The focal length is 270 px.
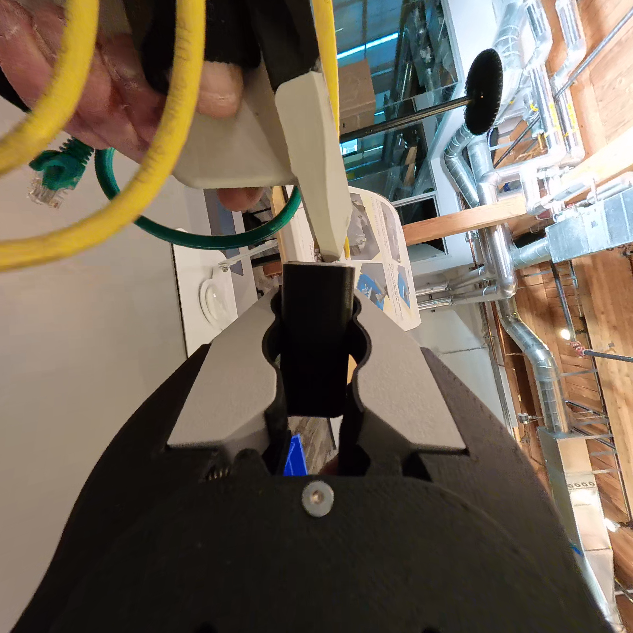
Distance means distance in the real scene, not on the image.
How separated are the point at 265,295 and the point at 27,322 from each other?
210mm

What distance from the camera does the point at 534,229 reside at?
295.0 centimetres

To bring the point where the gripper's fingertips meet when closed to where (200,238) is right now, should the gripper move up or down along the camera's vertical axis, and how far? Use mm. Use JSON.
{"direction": "up", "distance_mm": 24}

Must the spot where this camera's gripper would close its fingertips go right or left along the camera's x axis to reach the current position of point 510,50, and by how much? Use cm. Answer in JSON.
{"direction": "right", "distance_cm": 172.7}

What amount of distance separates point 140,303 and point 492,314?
4.564 metres

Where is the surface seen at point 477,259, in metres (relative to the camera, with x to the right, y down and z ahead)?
(2.294, -0.815, 3.783)

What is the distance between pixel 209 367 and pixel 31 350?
8.46 inches

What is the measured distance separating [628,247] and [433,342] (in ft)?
8.177

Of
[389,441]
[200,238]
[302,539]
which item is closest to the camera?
[302,539]

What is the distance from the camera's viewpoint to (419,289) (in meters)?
4.424

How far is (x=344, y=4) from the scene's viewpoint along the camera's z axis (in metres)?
4.429

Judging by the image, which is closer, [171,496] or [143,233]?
[171,496]

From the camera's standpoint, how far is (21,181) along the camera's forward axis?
0.215 metres

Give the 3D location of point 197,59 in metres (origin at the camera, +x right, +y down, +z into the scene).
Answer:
(-0.028, -0.062, 0.064)

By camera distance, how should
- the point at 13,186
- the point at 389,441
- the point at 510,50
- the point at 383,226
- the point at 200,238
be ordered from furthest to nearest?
1. the point at 510,50
2. the point at 383,226
3. the point at 13,186
4. the point at 200,238
5. the point at 389,441

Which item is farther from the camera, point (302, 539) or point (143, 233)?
point (143, 233)

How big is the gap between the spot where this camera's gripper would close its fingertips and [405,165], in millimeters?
5355

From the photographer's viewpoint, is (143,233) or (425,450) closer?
(425,450)

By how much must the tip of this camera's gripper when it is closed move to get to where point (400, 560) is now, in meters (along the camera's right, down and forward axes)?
(0.013, 0.054, -0.110)

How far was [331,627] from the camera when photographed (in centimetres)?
3.6

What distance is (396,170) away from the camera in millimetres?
4609

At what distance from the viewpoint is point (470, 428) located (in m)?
0.067

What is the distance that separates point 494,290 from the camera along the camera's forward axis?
2.990m

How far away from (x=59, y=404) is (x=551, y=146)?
11.179 ft

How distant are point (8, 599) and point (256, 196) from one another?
0.930ft

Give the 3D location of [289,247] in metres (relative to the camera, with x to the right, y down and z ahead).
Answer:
(-0.039, -0.100, 0.385)

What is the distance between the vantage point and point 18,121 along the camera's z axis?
22.1 centimetres
